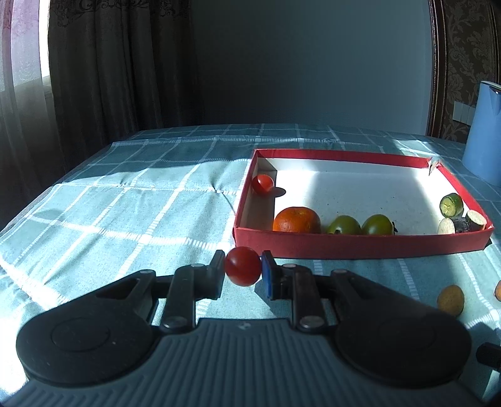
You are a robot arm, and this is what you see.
Query: Suppose the wrist-camera picture is spun 180 degrees. Of the cherry tomato near (x=263, y=182) or the red tomato near (x=242, y=262), which ends up closer to the image's top?
Result: the red tomato
Query: If both were the same real size, which would look bigger in the photo: the red tomato near (x=242, y=262) or the cherry tomato near (x=263, y=182)?
Result: the red tomato
Query: After a left-right mirror of this image, would the part of the red shallow box near (x=359, y=185) sit in the right or left half?
Result: left
Query: To reach the red shallow box near (x=359, y=185) from the image centre, should the gripper move towards or away from the image's right edge?
Result: towards
Query: Towing the red tomato near (x=242, y=262) and the cherry tomato near (x=263, y=182) away from the lens together, is the cherry tomato near (x=263, y=182) the trailing one?
Result: no
